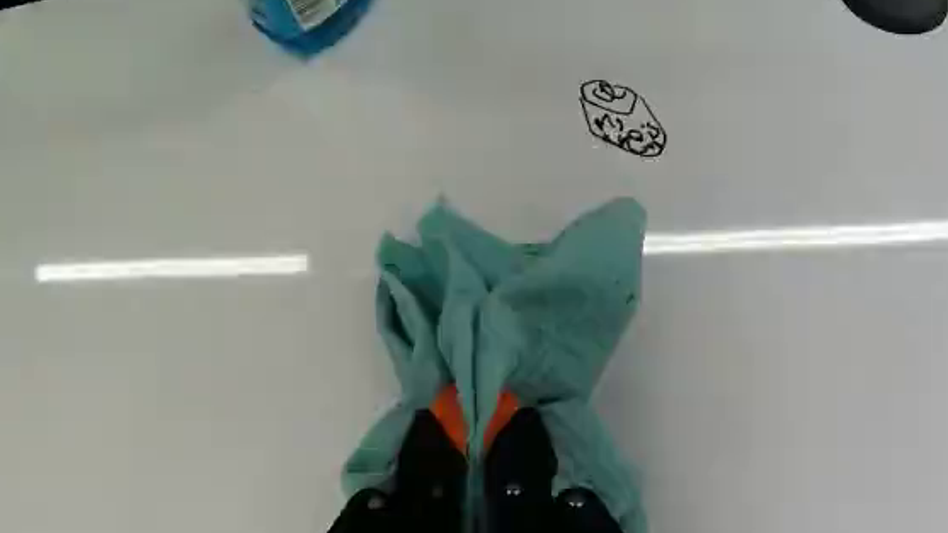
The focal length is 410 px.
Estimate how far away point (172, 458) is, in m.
0.26
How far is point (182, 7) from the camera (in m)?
0.34
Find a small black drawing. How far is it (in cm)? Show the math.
Pixel: (623, 120)
Opposite edges: (579, 96), (666, 140)
Size in the image = √((666 - 579)² + (140 - 96)²) = 97 px
Physical size ≈ 7.0 cm
Distance from the camera = focal length × physical size / size in the image = 410 × 7.0 / 97 = 29.6 cm
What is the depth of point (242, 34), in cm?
33.2
